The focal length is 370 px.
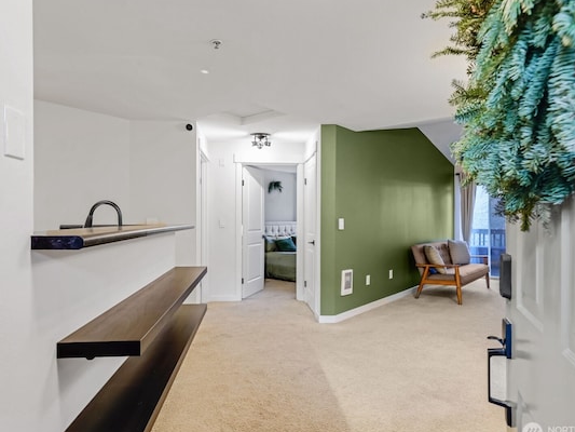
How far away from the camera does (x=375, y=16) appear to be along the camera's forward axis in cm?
190

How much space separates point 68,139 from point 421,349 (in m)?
3.81

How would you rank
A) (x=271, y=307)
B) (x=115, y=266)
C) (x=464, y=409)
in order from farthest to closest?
1. (x=271, y=307)
2. (x=464, y=409)
3. (x=115, y=266)

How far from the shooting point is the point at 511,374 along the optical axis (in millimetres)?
1109

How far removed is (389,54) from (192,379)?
2.62 m

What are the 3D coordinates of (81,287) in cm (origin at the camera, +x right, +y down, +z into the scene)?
(-60, 21, 106)

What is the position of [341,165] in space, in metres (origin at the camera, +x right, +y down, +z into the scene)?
(0.63, -0.59, 4.40)

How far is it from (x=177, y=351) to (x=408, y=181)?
15.8 ft

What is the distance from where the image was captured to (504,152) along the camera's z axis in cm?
67

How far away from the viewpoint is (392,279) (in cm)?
529

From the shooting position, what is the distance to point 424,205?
20.0ft

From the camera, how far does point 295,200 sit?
8.73 m

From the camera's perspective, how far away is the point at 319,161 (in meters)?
4.39

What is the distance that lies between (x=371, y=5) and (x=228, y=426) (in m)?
2.36

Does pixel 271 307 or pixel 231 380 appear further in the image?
pixel 271 307

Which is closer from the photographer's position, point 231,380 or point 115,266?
point 115,266

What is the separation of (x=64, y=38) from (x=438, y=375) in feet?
11.0

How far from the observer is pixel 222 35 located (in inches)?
81.7

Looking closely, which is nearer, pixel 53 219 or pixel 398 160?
pixel 53 219

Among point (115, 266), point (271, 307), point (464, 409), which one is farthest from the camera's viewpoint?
point (271, 307)

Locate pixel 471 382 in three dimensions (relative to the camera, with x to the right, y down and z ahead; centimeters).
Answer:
(132, 119, 268)

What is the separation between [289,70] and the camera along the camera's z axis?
2.60 meters

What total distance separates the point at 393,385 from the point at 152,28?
2744mm
